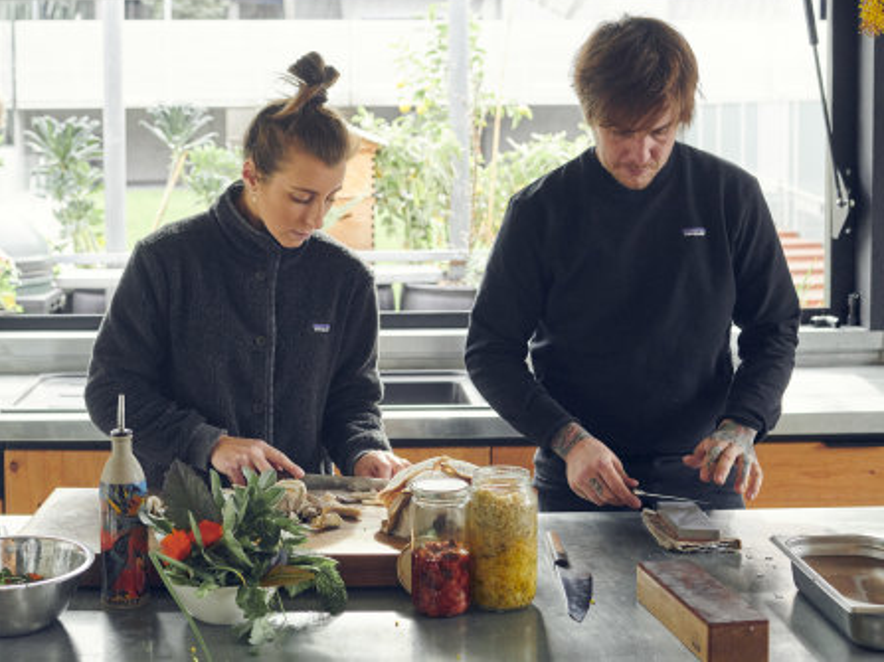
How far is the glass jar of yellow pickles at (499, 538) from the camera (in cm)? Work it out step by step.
Opposite edges: (503, 466), (503, 610)
Physical size across the view ≈ 18.6 cm
Size in the image = 610 - 466 = 144 px
Focal length ≈ 1250 px
Depth = focal length * physical size / size in the image = 1250 * 18.6 / 144 = 161.5 cm
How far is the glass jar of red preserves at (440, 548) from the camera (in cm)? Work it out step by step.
Opposite edges: (442, 477), (440, 618)
Physical size across the view ≈ 18.0 cm
Size in the image = sqrt((442 - 440)^2 + (618 - 477)^2) = 141 px
Depth = focal length * physical size / size in the image = 1250 * 18.0 / 141 = 159.6 cm
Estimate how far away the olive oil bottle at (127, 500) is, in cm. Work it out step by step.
Opposite edges: (120, 395), (125, 607)
Physical size across the view ≈ 27.5 cm
Size in the image = sqrt((125 - 120)^2 + (607 - 395)^2) = 212 px
Depth = focal length * physical size / size in the image = 1250 * 27.5 / 212 = 162.1 cm
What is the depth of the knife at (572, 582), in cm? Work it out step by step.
Opposite edges: (551, 530), (580, 622)
Physical size across the view ≈ 13.0 cm
Size in the image = sqrt((580 - 551)^2 + (622 - 530)^2) = 96 px
Depth = focal length * physical size / size in the image = 1250 * 13.0 / 96 = 169.3 cm
